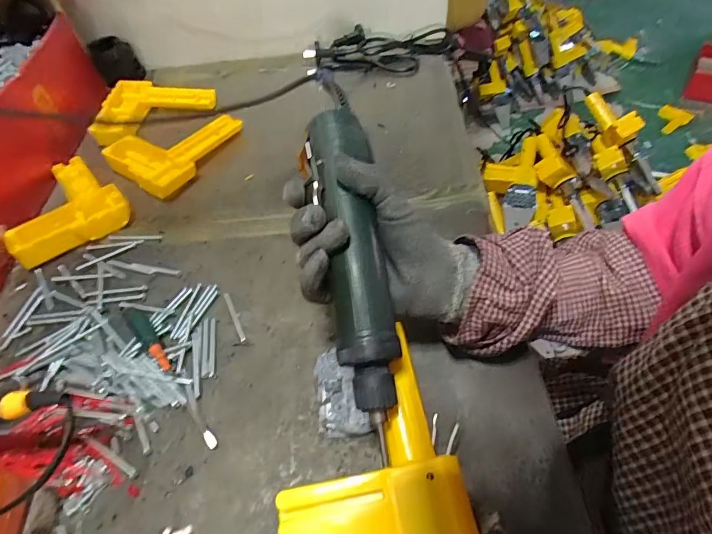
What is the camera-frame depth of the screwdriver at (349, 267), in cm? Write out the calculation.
Edges: (332, 109), (385, 465)
Physical size across the view ≈ 24.6 cm
Size in pixels = √((385 - 332)² + (465 - 109)²) = 360 px
Focal length ≈ 420 px
Depth = focal length · physical size / size in pixels = 420 · 24.6 / 360 = 28.7 cm
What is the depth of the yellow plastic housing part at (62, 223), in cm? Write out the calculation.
Edges: (5, 246), (122, 193)
Physical size across the view ≈ 14.5 cm
Size in pixels = √((122 - 5)² + (246 - 193)²) = 128 px
Depth = focal length · physical size / size in pixels = 420 · 14.5 / 128 = 47.6 cm
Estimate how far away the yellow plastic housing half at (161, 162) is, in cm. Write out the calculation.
Edges: (102, 155), (243, 124)
Physical size across the view ≈ 17.9 cm
Size in pixels = √((243 - 102)² + (155 - 124)²) = 144 px
Depth = focal length · physical size / size in pixels = 420 · 17.9 / 144 = 52.2 cm
